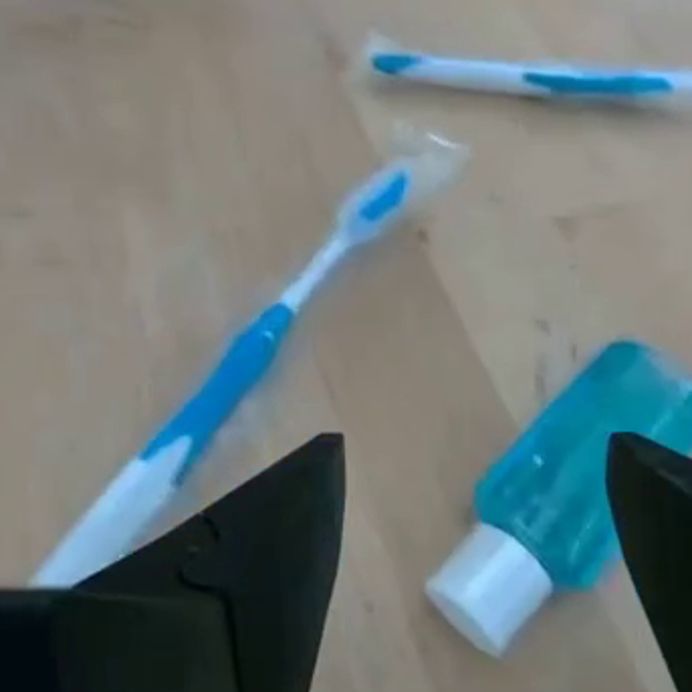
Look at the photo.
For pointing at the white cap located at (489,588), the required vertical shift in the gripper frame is down.
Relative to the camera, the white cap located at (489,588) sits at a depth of 14.7 centimetres.
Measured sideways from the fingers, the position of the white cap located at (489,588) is 0.7 centimetres right.
